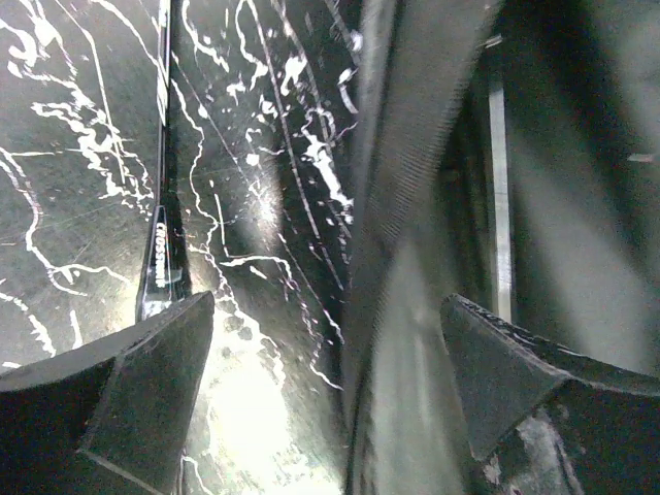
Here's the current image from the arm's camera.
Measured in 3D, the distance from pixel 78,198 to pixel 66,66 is 67 millimeters.
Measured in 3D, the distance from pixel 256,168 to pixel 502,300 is 180 millimeters.
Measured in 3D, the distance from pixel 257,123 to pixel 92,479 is 188 millimeters.
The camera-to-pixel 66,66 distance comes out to 203 millimeters.
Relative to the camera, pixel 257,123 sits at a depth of 225 millimeters.
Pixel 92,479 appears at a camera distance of 76 millimeters.
